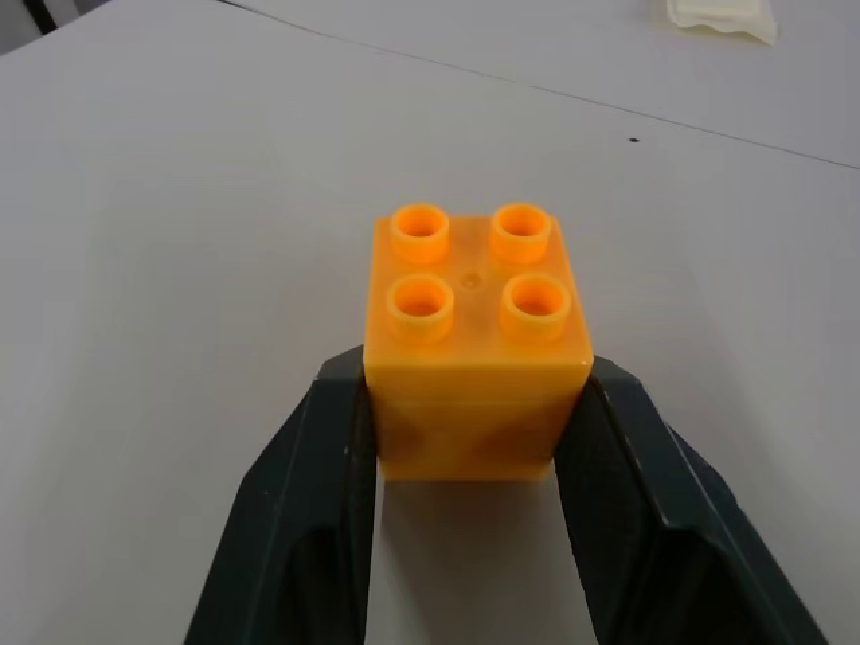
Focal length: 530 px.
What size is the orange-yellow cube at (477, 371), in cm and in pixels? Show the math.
True size: about 4.5 cm
Opposite edges: (477, 217), (477, 479)
Size in pixels = 479 - 217 = 262 px
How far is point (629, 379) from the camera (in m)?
0.07
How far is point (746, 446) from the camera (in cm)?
9.7
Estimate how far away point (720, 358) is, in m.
0.11
